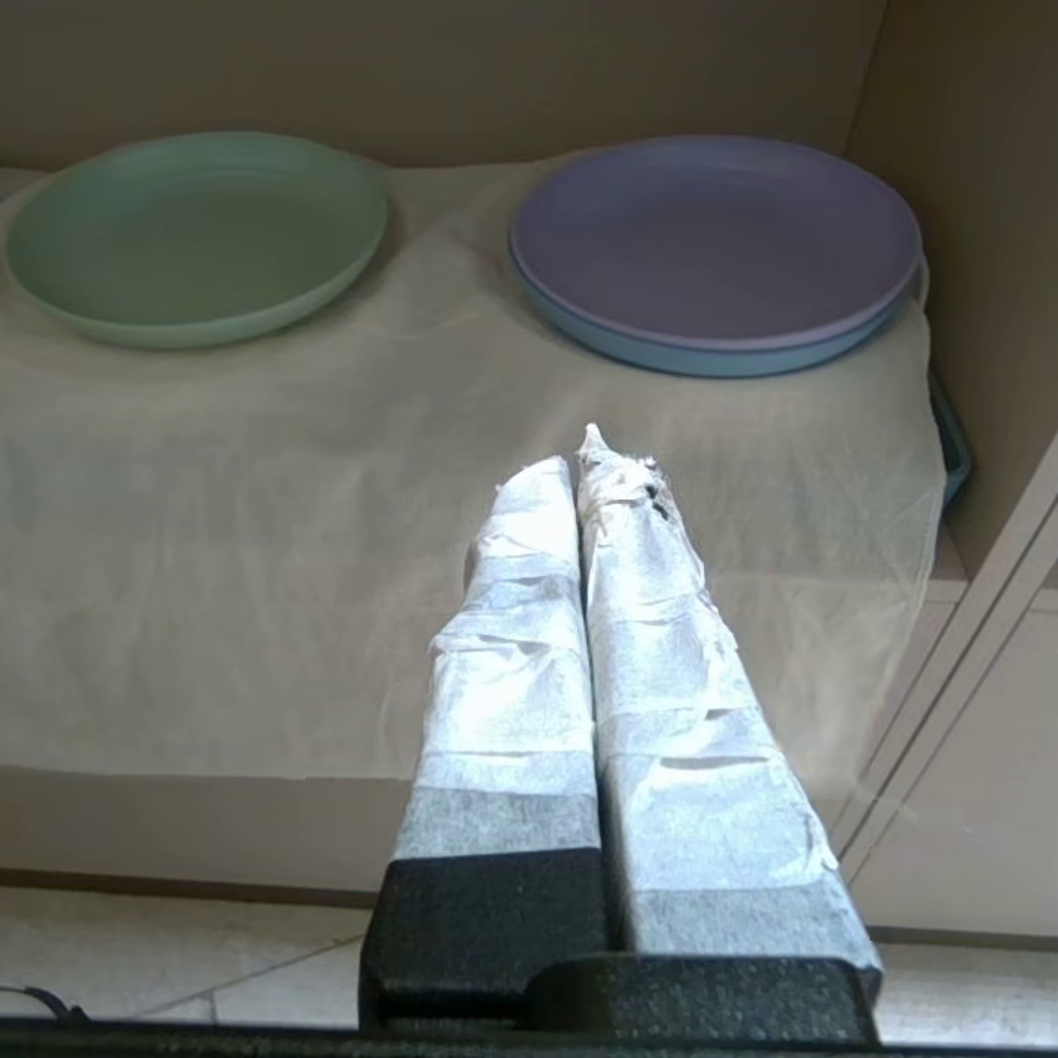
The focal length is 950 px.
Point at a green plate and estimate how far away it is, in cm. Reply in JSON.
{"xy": [203, 232], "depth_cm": 50.9}
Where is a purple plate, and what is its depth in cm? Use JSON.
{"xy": [711, 240], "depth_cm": 48.9}
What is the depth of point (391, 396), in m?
0.430
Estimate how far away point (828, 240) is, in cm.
47.2
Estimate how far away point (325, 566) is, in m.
0.434
